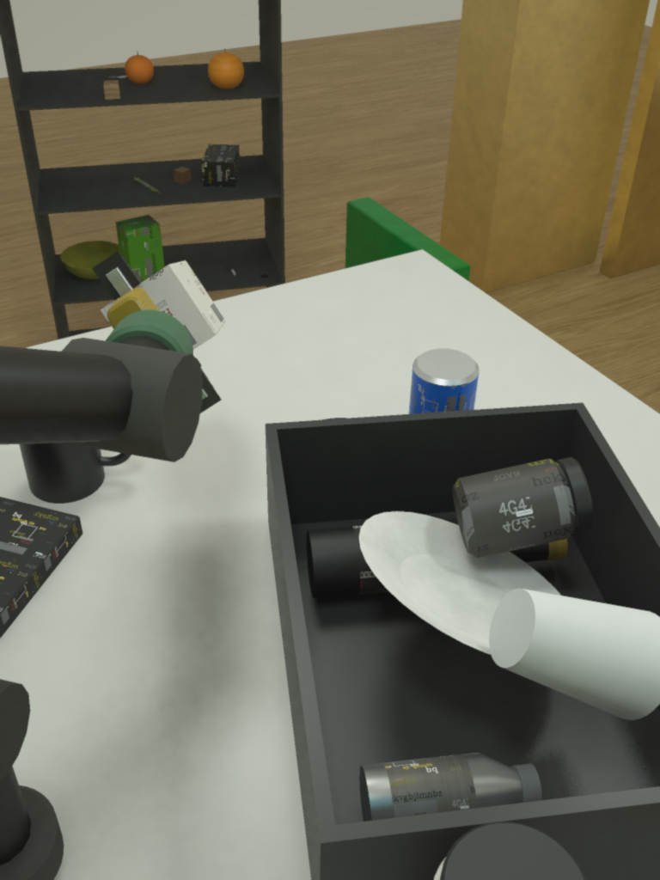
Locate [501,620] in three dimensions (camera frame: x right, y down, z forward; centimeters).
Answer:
(11.6, 12.2, 62.2)

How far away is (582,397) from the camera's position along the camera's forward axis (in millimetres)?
1083

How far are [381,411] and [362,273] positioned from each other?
34.2 centimetres

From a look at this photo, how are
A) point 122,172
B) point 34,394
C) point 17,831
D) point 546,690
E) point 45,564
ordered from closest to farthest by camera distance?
point 34,394
point 17,831
point 546,690
point 45,564
point 122,172

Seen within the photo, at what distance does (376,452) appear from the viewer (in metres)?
0.854

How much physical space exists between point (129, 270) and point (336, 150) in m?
3.349

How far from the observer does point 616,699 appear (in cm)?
60.6

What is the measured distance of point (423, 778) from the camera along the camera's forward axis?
2.032ft

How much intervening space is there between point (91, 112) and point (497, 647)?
4.099 m

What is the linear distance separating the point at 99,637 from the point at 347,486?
0.865 feet

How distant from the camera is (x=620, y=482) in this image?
772 mm

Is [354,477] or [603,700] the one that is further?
[354,477]

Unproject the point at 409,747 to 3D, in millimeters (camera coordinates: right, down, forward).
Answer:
(61, 234, 699)

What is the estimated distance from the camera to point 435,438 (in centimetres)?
85.4

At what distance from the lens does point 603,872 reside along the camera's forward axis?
1.909ft

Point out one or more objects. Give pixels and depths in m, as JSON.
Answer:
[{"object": "plate", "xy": [443, 573], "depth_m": 0.743}, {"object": "cup", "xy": [581, 650], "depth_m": 0.590}]

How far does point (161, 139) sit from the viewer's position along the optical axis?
153.88 inches
